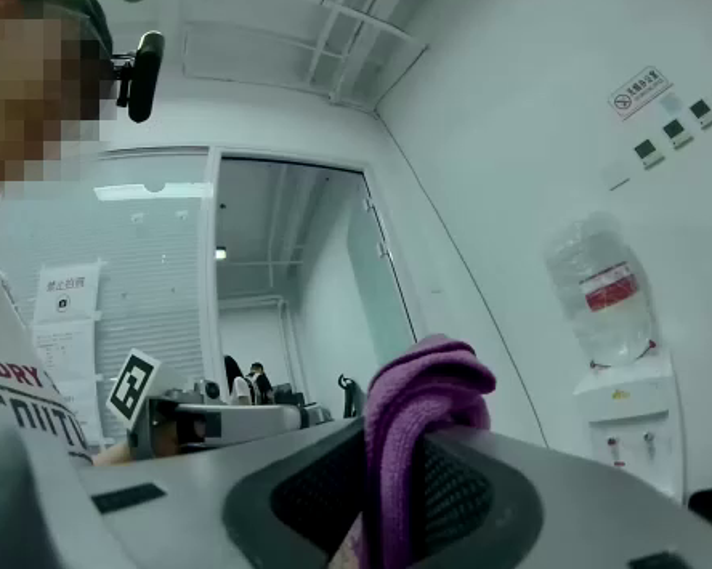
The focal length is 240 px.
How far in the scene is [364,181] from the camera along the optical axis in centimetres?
149.0

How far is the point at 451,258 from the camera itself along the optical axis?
123.2cm

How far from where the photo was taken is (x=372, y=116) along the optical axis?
1.81m

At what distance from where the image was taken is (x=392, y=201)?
1.46 metres

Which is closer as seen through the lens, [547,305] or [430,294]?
[547,305]

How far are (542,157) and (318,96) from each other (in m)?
1.72

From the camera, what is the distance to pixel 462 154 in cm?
111.4

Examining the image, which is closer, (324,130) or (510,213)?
(510,213)

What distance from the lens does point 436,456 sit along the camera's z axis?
0.247ft

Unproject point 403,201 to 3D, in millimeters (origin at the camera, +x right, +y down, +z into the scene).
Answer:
(294, -539, 1490)

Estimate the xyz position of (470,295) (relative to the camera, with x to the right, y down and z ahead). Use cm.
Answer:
(57.8, 5.6, 113.4)

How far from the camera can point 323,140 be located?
147.4 centimetres

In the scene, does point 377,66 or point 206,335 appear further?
point 377,66

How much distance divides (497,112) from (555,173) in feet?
1.47

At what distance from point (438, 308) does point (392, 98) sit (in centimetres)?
162.9

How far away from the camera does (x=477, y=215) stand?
1074mm

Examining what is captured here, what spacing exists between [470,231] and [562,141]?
1.925 feet

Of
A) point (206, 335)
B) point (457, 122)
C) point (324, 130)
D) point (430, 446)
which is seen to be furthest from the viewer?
point (324, 130)

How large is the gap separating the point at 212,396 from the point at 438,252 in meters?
1.29

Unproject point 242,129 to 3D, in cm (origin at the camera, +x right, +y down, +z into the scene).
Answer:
(-69.4, -91.5, 127.1)

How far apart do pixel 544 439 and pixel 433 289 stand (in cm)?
94.0

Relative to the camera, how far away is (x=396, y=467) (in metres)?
0.08

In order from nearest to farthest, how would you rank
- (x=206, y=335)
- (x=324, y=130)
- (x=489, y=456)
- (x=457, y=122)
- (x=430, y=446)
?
(x=489, y=456)
(x=430, y=446)
(x=206, y=335)
(x=457, y=122)
(x=324, y=130)
